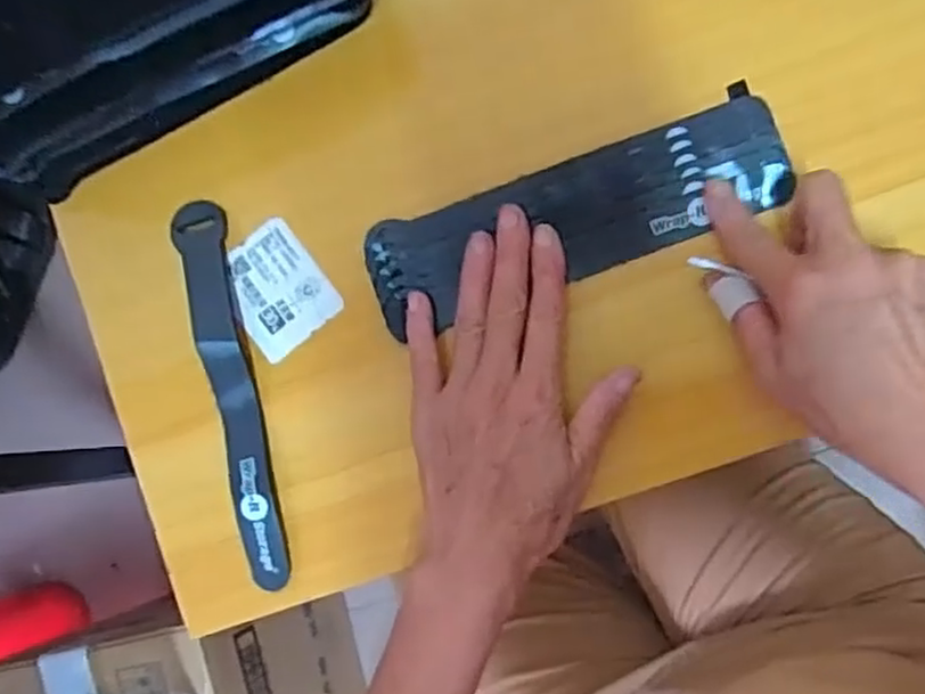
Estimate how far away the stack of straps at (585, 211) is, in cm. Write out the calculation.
Endpoints: (374, 289), (782, 138)
True size ≈ 20.7 cm
Size in pixels = √((782 − 374)² + (289 − 138)²) = 435 px
Focal length ≈ 770 px
Depth = focal length × true size ÷ size in pixels = 770 × 20.7 ÷ 435 = 36.6 cm
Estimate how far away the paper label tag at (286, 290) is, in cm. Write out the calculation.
Endpoints: (238, 244), (311, 337)
True size ≈ 6.0 cm
Size in pixels = √((311 − 238)² + (337 − 244)²) = 118 px
Depth = focal length × true size ÷ size in pixels = 770 × 6.0 ÷ 118 = 39.2 cm
